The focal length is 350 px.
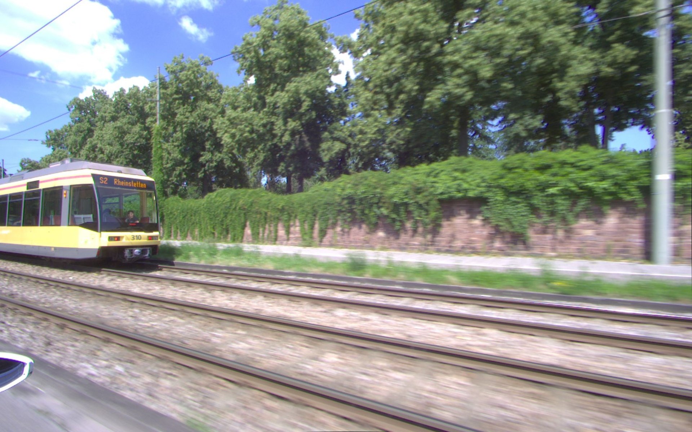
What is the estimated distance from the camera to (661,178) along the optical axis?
9.54m

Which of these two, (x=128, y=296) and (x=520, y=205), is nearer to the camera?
(x=128, y=296)

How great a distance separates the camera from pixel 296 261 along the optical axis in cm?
1078

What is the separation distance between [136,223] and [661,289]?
1313 centimetres

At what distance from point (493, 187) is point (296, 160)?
13.0 meters

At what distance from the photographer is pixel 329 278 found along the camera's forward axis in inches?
363

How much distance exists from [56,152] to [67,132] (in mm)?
3830

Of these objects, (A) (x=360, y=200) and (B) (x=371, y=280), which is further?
(A) (x=360, y=200)

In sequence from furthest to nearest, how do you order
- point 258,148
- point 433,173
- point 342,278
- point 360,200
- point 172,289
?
point 258,148
point 360,200
point 433,173
point 342,278
point 172,289

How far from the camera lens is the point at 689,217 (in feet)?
32.1

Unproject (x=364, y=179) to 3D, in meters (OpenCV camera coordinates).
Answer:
(0.79, -1.78, 15.31)

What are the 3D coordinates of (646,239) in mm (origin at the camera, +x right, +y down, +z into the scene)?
(8714, 463, 10294)

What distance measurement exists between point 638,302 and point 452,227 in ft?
23.1

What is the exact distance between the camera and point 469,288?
7.44 metres

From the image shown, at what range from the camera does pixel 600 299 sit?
6.29 metres

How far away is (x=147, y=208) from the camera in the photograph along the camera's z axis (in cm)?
1315

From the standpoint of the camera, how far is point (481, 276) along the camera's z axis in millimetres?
7767

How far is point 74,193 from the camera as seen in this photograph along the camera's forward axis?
36.4ft

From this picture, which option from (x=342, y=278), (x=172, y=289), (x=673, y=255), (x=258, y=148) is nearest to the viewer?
(x=172, y=289)

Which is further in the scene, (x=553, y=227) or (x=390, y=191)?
(x=390, y=191)

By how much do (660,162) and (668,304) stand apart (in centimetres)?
566

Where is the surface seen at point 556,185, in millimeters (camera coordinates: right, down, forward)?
(6622, -1130, 11149)

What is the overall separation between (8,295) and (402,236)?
11802 mm
